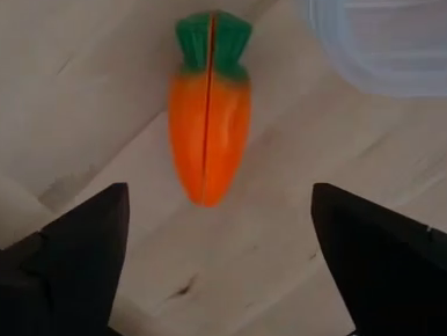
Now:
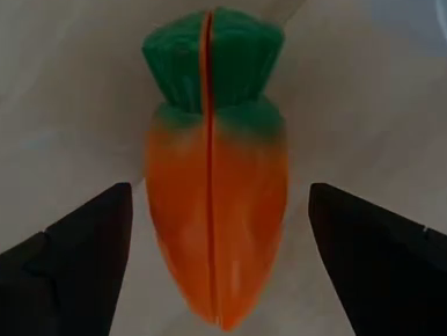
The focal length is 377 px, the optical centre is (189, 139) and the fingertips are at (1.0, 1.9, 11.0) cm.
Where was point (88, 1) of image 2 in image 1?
out of view
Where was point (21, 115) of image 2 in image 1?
[85, 67]
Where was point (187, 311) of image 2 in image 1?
[184, 198]
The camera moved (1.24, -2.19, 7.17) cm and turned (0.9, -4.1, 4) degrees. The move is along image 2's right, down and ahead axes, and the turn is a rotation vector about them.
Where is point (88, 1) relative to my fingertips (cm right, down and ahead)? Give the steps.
Match in image 1: out of view, so can't triangulate
Depth by eye ≈ 10.7 cm
Right of the camera = (x - centre x) * depth / focal length = (88 - 189) * 10.7 / 377 = -2.9 cm
Down from the camera = (y - centre y) * depth / focal length = (1 - 139) * 10.7 / 377 = -3.9 cm
From the fingertips = (right, down, depth) - fingertips = (-2.9, -3.9, 10.7) - (1.0, 1.9, 11.0) = (-3.9, -5.8, -0.3) cm
If I closed now, would that point be between the fingertips? no
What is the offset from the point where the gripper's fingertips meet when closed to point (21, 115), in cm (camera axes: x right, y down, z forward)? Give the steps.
Match in image 1: (85, 67)
Lens distortion: small
Without the rotation = (85, 67) rotated by (-0.9, 4.1, -4) degrees = (109, 81)
Shift in x = 109 - 21 = 88 px
Pixels from centre = 109 - 189 = -80 px
Depth = (focal length * move right - pixels from centre * move ahead) / shift = (377 * 1.24 - (-80) * 7.17) / 88 = (467.48 - (-573.6)) / 88 = 1041.08 / 88 = 11.8 cm
Right of the camera = (x - centre x) * depth / focal length = (21 - 189) * 11.8 / 377 = -5.3 cm
Down from the camera = (y - centre y) * depth / focal length = (115 - 139) * 11.8 / 377 = -0.8 cm
From the fingertips = (right, down, depth) - fingertips = (-5.3, -0.8, 11.8) - (1.0, 1.9, 11.0) = (-6.3, -2.7, 0.8) cm
If I closed now, would that point be between the fingertips? no
